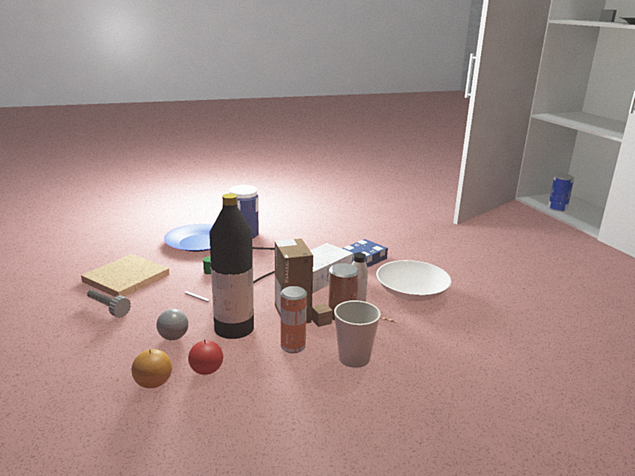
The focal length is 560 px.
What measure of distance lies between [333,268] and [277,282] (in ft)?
0.44

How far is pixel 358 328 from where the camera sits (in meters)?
1.06

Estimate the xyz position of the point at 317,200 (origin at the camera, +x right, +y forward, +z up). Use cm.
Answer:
(-0.1, 202.6, 13.7)

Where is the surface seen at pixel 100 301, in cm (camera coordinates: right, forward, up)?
(-50.1, 128.2, -14.7)

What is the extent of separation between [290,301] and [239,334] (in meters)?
0.17

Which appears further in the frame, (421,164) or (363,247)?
(421,164)

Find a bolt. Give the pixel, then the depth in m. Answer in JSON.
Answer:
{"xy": [115, 305], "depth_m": 1.235}

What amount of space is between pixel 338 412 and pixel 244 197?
0.80 m

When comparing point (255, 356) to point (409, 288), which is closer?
point (255, 356)

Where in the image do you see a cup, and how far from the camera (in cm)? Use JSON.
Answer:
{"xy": [355, 335], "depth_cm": 107.3}

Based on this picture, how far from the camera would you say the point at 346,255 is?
1458 mm

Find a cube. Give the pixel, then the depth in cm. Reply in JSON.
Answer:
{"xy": [321, 315], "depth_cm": 124.1}

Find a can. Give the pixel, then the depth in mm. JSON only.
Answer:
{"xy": [293, 319], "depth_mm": 1117}

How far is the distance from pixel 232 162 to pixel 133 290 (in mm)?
1182

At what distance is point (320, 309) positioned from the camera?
1254 millimetres

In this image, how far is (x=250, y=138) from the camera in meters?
2.87

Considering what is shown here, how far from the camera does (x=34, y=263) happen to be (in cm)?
149.4

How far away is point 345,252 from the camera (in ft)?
4.83

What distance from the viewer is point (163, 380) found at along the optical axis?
102.4 centimetres

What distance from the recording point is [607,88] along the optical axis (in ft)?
6.36

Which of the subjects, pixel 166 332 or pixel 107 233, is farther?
pixel 107 233
